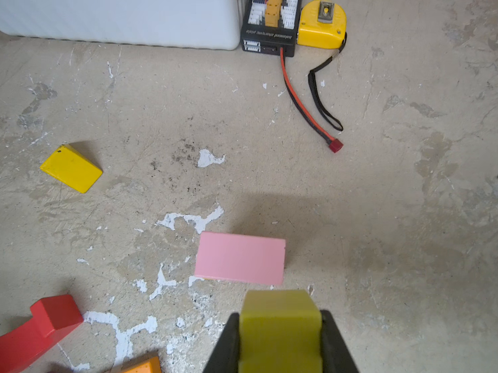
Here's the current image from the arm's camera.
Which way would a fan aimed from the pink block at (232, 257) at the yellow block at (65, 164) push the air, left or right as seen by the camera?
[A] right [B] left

B

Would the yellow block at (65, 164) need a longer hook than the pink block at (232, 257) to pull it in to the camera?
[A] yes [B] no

A

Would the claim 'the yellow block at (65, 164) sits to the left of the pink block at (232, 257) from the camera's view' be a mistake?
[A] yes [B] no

B

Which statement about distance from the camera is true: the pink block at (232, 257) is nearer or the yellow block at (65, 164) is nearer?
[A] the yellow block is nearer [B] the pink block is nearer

B

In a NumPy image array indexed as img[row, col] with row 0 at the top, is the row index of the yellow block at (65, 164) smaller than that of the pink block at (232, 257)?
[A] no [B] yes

B

